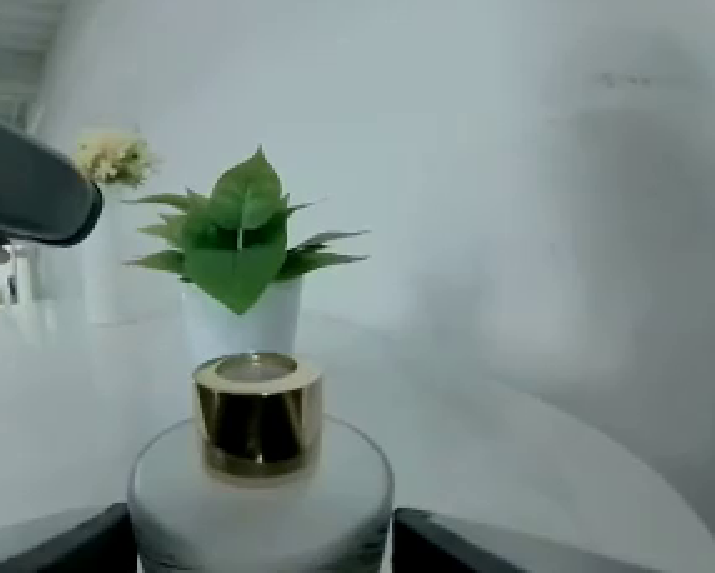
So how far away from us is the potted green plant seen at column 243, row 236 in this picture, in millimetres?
Maybe 266 millimetres.
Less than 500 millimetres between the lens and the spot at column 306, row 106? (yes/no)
no
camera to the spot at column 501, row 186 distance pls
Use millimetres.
The camera is 492 millimetres from the spot at column 501, row 186.
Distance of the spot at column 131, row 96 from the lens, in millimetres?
Somewhere near 1127 millimetres.
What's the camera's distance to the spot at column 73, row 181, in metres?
Somewhere near 0.089 metres.
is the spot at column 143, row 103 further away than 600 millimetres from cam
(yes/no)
yes
